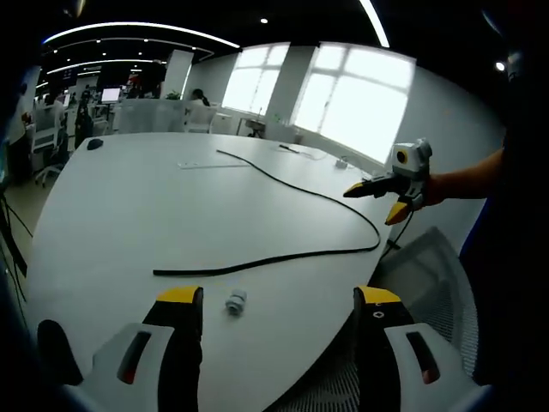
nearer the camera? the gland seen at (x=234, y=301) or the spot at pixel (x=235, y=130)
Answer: Closer: the gland seen at (x=234, y=301)
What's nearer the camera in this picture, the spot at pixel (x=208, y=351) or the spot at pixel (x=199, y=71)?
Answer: Looks like the spot at pixel (x=208, y=351).
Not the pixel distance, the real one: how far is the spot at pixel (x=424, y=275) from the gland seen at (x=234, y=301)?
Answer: Straight line: 32.8 centimetres.
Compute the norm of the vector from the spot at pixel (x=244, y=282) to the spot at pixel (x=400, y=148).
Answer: My estimate is 36.5 centimetres.
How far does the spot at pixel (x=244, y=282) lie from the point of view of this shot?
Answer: Roughly 24.5 centimetres.
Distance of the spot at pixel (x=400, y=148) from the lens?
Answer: Its depth is about 28.1 centimetres.
